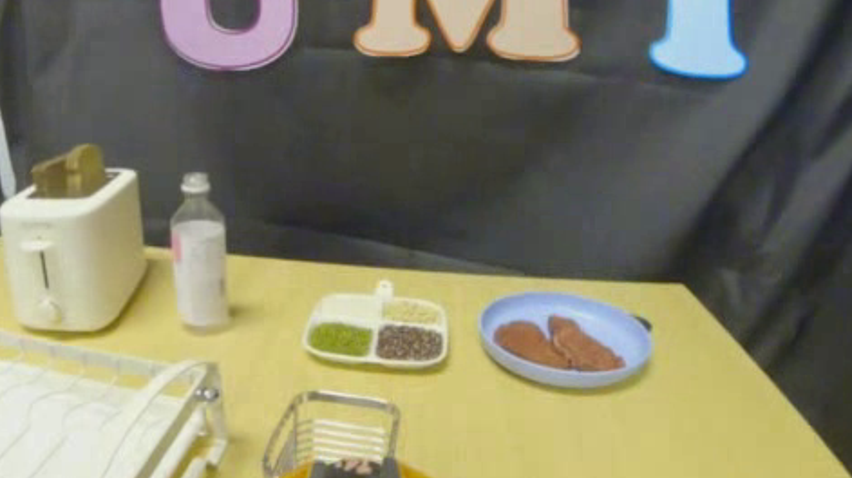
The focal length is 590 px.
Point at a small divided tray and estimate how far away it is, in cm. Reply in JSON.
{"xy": [378, 330], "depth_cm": 66.4}
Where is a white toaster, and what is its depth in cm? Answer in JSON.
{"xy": [73, 248], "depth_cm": 59.4}
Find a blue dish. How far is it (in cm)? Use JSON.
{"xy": [565, 339], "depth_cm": 63.2}
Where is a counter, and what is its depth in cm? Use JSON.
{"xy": [731, 469], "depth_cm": 42.1}
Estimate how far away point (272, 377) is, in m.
0.58
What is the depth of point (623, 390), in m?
0.56
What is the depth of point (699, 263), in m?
0.90
